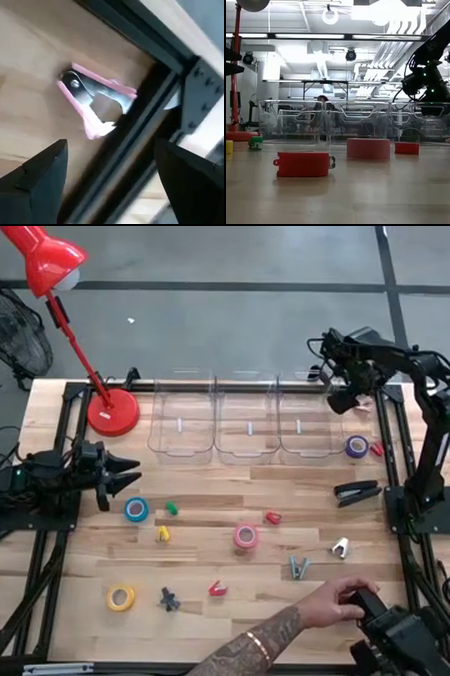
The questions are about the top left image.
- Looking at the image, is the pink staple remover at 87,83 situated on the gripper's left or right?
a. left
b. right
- a
